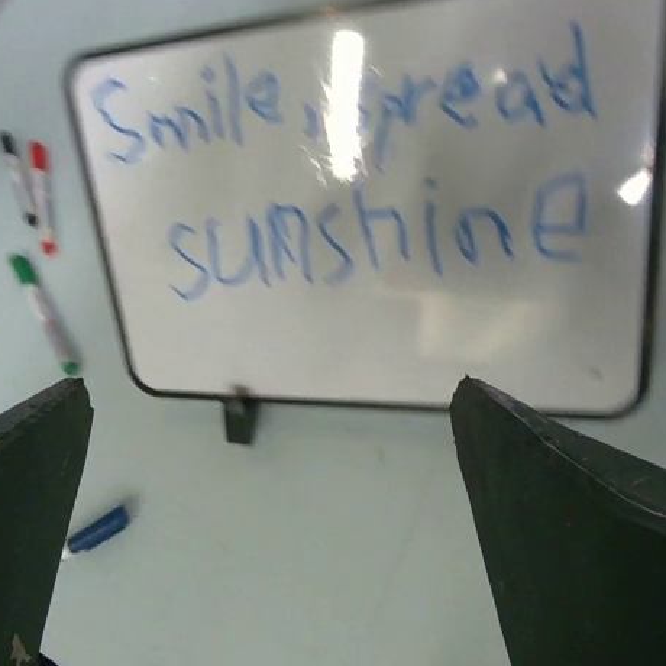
Input: Does the extended centerline of the gripper come within 30 mm of the whiteboard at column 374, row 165?
1: Yes
2: No
Output: 2: No
Input: Along the approach direction, how far is the green-capped pen past the fingertips?
1: 546 mm
2: 156 mm
3: 292 mm
4: 1021 mm
Output: 3: 292 mm
Input: Is the whiteboard still farther away than 380 mm along the line the tool tip is pointing?
1: Yes
2: No
Output: 2: No
Input: Lateral shift needed to align the end effector with the green-capped pen?
1: left by 217 mm
2: right by 217 mm
Output: 1: left by 217 mm
